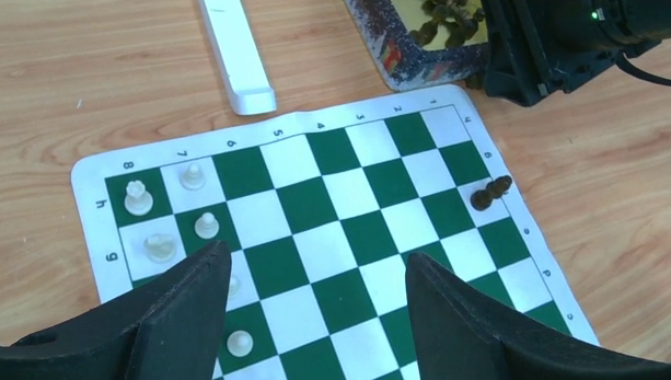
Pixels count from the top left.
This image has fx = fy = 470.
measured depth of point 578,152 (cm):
45.4
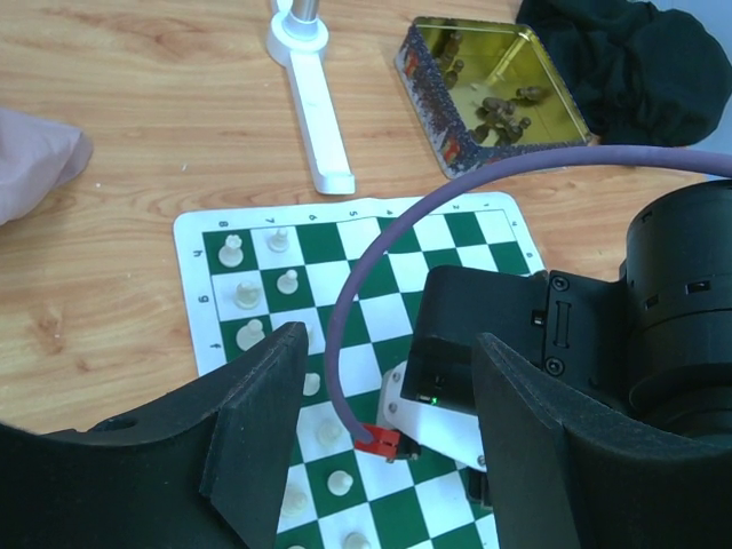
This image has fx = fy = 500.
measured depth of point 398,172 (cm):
48.3
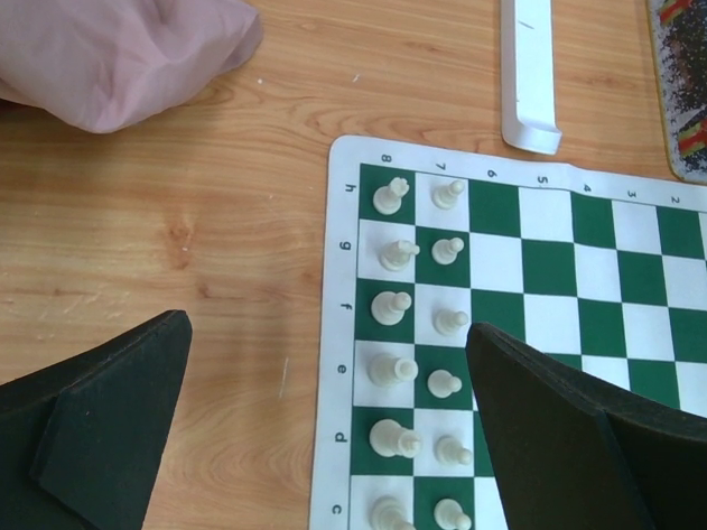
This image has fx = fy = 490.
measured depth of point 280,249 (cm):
28.4
